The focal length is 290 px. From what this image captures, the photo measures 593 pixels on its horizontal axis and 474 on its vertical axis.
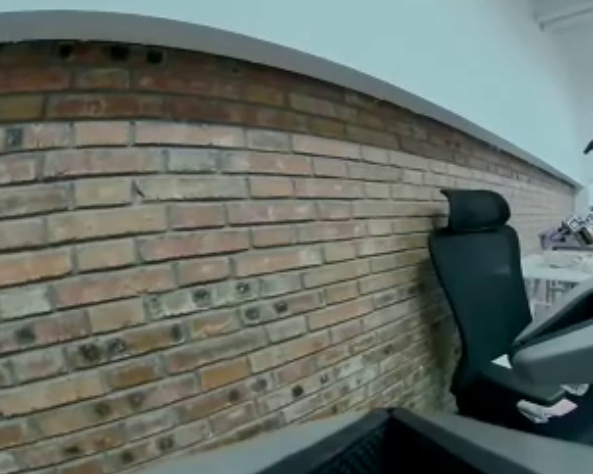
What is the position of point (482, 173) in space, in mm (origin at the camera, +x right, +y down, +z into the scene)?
(911, -346, 1281)

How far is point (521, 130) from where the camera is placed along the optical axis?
4.190 feet

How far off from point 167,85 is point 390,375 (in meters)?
1.054

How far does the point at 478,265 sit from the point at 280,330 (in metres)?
0.718

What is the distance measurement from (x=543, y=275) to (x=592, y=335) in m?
1.215

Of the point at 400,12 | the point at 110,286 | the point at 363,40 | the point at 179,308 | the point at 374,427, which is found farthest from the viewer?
the point at 400,12

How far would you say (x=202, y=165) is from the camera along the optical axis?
663 millimetres

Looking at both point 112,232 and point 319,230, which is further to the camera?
point 319,230

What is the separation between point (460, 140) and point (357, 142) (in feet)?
2.124

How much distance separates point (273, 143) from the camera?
0.744 meters

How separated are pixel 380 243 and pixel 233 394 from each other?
0.610 m

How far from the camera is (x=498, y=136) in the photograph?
1.109 meters

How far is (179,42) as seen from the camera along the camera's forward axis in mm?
562

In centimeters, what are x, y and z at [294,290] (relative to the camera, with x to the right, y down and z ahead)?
(-0.8, 13.8, 76.0)

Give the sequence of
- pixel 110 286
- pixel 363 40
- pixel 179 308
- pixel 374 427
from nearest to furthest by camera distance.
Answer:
pixel 374 427, pixel 110 286, pixel 179 308, pixel 363 40

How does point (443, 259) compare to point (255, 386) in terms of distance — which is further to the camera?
point (443, 259)

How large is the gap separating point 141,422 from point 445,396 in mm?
1178

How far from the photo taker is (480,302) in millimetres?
863

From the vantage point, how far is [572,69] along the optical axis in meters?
2.293

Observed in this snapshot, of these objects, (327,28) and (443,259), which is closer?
(327,28)

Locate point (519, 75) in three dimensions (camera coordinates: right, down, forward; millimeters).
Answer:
(1201, -983, 1281)

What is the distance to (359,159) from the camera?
0.881 metres

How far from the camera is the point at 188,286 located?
639mm
